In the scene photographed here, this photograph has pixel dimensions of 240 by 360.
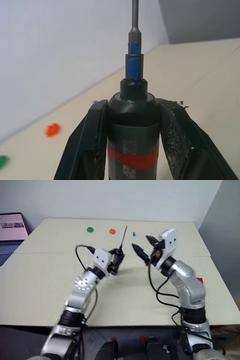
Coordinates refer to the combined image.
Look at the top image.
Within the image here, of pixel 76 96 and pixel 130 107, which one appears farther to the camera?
pixel 76 96

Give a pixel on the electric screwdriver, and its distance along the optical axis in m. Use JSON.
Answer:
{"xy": [132, 127], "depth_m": 0.079}

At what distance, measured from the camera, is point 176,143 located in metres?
0.067

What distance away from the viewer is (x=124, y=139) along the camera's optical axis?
8.1cm

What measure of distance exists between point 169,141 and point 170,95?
0.348 metres

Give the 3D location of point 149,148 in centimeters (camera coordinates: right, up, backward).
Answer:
(1.6, -3.3, -8.4)

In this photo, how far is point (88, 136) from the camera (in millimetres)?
64

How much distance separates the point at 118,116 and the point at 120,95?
14 millimetres

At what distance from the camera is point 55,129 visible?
0.453 m

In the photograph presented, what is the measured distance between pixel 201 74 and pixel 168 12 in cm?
54.8

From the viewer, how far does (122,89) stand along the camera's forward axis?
0.087 m

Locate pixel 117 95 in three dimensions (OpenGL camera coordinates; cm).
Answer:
(-0.2, -0.3, -9.3)

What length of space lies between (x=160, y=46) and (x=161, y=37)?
6.1cm

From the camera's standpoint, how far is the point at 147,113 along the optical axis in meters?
0.080

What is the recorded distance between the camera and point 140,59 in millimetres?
80

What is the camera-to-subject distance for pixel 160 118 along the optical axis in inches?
3.41

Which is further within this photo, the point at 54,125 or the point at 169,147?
the point at 54,125

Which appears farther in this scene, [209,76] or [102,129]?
[209,76]
